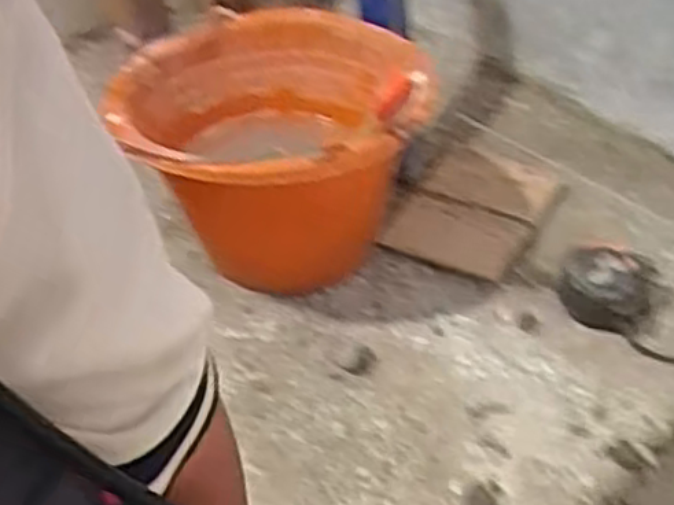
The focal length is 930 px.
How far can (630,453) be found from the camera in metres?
0.708

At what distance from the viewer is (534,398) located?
0.753m

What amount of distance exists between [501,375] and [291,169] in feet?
0.807

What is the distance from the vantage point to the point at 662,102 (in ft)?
3.305

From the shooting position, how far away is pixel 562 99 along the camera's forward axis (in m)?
1.106

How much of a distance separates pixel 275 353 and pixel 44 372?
57.3 cm

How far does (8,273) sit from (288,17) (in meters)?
0.751

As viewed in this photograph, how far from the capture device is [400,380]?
0.764 metres

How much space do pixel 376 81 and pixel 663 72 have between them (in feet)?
1.083

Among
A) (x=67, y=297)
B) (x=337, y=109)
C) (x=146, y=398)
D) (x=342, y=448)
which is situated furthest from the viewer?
(x=337, y=109)

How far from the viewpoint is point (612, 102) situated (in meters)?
1.070

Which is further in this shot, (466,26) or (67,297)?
(466,26)

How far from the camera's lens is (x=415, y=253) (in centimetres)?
87.8

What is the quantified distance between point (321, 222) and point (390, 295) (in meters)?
0.089

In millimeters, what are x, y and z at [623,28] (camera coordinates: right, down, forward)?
(318, -249, 1027)

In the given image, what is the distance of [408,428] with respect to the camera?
0.727 m

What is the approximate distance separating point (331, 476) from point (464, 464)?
0.104 meters

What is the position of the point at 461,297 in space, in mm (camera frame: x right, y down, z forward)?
(113, 40, 841)

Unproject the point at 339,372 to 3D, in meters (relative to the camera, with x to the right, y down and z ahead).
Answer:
(0.002, 0.100, 0.773)

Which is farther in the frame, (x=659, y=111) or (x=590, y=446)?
(x=659, y=111)

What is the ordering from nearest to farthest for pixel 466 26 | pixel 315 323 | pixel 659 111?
pixel 315 323 < pixel 659 111 < pixel 466 26

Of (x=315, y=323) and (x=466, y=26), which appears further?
(x=466, y=26)

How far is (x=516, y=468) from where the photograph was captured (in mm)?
700
